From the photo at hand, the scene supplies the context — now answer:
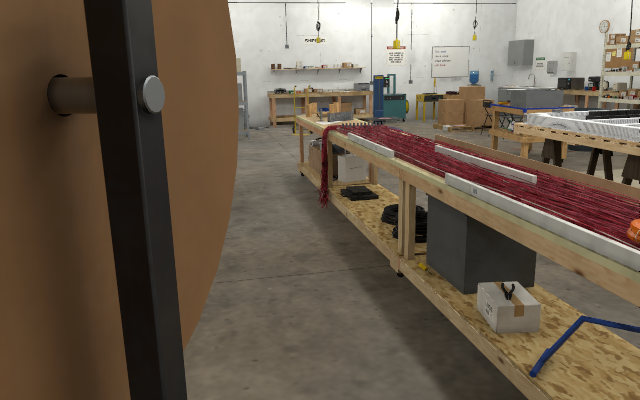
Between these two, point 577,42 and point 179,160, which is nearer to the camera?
point 179,160

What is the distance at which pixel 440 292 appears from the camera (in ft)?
10.415

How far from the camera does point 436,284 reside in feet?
10.802

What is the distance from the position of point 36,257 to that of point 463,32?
55.304 ft

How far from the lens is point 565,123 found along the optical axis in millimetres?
5353

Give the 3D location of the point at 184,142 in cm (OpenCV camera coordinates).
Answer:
(-12.9, -5.5, 50.9)

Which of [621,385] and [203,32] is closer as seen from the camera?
[203,32]

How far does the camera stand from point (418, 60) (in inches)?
619.28

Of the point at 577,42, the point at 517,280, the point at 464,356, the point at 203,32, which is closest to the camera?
the point at 203,32

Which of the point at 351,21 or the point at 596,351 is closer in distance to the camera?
the point at 596,351

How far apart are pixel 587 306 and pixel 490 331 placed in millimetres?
1133

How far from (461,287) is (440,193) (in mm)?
583

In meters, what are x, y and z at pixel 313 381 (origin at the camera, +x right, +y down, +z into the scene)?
(-0.032, 0.907, 2.675)

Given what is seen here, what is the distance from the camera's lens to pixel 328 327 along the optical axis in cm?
323.1

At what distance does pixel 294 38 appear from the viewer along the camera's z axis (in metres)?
14.844

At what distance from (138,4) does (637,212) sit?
235.6cm

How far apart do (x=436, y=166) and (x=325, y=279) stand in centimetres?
119.9

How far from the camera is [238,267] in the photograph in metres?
4.253

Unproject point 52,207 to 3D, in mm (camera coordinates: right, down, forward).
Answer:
(-176, 5, 352)

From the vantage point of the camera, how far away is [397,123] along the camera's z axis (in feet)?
49.204

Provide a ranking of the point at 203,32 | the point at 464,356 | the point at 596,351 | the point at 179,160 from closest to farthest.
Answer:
the point at 179,160 → the point at 203,32 → the point at 596,351 → the point at 464,356

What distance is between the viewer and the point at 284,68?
14807mm

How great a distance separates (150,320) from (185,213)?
17.0 cm
